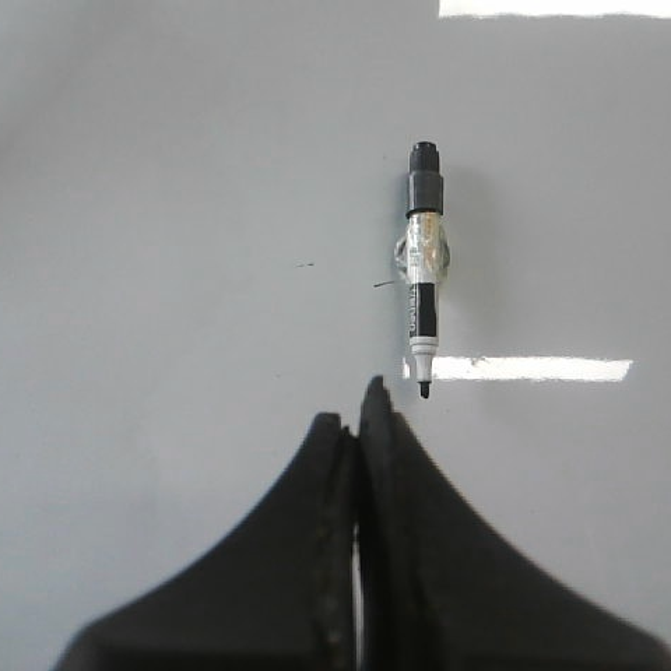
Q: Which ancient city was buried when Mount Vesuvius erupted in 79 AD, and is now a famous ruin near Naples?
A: Pompeii
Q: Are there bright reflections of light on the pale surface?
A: Yes, there are.
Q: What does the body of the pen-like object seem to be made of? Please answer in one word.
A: Plastic
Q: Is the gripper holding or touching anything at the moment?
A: No, the gripper doesn't appear to be holding or touching anything.
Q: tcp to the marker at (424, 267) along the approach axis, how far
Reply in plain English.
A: The marker at (424, 267) is 23.6 centimetres ahead.
